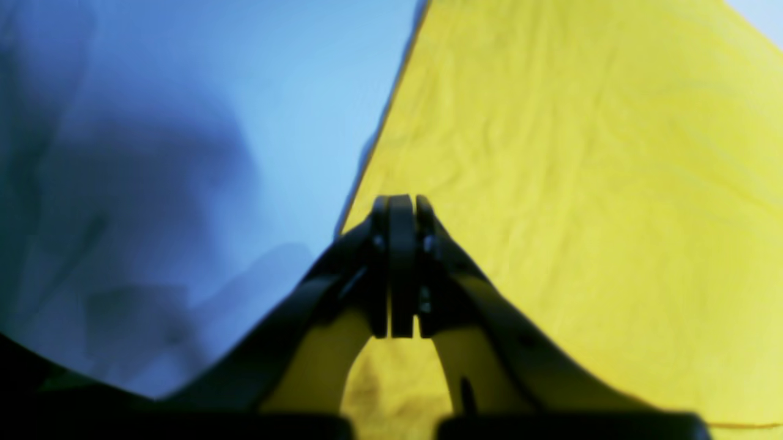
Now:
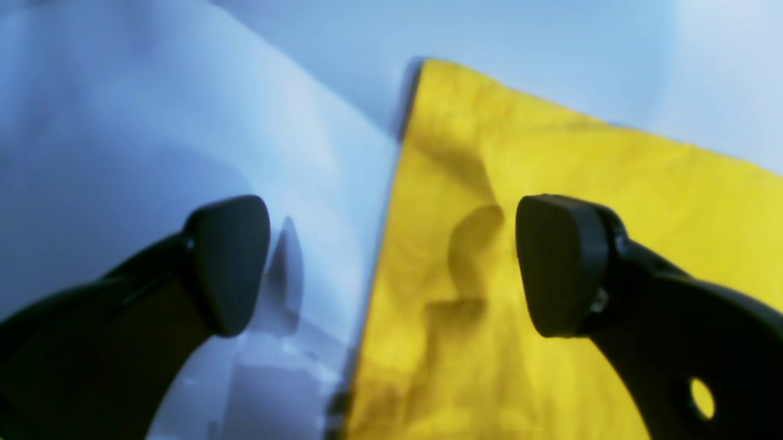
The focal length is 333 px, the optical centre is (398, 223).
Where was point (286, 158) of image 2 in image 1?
out of view
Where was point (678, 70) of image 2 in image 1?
out of view
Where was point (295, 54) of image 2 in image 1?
out of view
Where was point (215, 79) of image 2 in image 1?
out of view
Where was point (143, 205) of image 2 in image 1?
out of view
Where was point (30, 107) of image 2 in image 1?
out of view
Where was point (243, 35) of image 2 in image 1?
out of view
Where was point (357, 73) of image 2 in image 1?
out of view
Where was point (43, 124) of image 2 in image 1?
out of view
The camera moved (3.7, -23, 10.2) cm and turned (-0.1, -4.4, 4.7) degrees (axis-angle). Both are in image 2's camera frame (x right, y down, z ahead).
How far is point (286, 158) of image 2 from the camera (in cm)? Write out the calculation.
Same point in image 1: out of view, so can't triangulate
Depth by eye ≈ 15.4 cm
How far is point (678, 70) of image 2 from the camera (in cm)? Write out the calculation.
Same point in image 1: out of view, so can't triangulate
Depth by eye ≈ 15.7 cm
